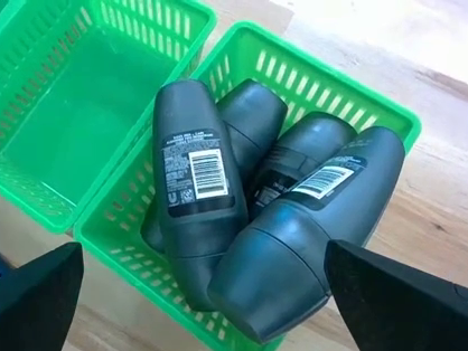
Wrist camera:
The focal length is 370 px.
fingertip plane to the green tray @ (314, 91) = 117 mm.
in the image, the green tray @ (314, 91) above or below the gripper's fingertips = Above.
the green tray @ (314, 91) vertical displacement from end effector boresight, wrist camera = Up 42 mm.
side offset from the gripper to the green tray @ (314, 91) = Right 64 mm.
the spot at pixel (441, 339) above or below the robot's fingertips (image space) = Below.
